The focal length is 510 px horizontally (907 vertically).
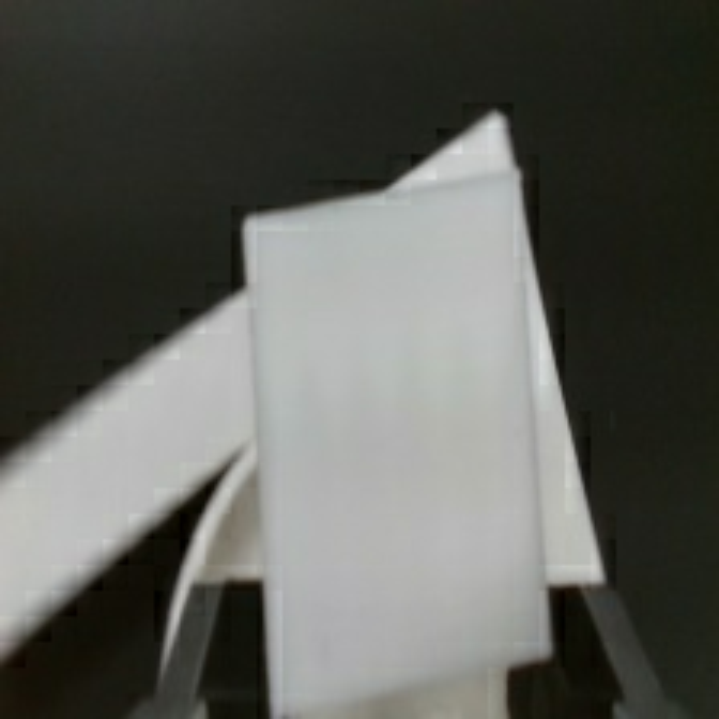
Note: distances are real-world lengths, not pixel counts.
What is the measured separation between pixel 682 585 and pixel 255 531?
0.14m

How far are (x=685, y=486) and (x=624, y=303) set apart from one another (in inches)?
1.64

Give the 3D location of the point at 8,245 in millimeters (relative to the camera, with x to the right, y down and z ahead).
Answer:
(-105, -18, 150)

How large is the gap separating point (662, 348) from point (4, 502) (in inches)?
7.60

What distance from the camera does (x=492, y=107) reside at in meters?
0.16

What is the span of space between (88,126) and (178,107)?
0.03 meters

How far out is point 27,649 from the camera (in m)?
0.15

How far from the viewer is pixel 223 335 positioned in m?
0.13

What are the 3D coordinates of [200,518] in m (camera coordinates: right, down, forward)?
(-0.050, 0.028, 0.156)

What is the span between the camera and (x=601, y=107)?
0.16 metres

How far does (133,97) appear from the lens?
151mm

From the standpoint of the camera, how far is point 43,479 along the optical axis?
12.4cm

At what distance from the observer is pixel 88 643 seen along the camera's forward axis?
155 mm

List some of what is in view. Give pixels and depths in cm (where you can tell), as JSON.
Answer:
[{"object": "held leg", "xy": [386, 402]}, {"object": "seat", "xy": [113, 450], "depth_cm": 12.5}]

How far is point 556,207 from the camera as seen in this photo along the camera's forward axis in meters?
0.16
